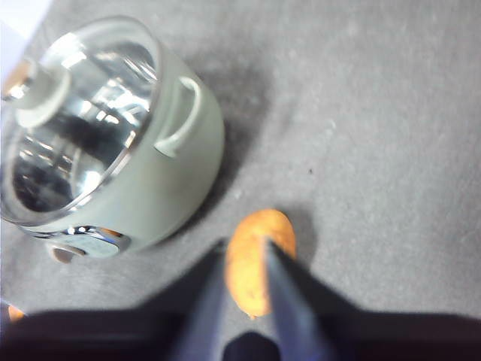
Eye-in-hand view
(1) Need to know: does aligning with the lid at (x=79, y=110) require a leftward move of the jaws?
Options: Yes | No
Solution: Yes
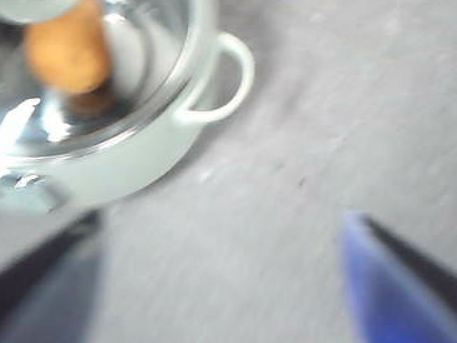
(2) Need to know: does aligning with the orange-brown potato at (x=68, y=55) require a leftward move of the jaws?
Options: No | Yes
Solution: Yes
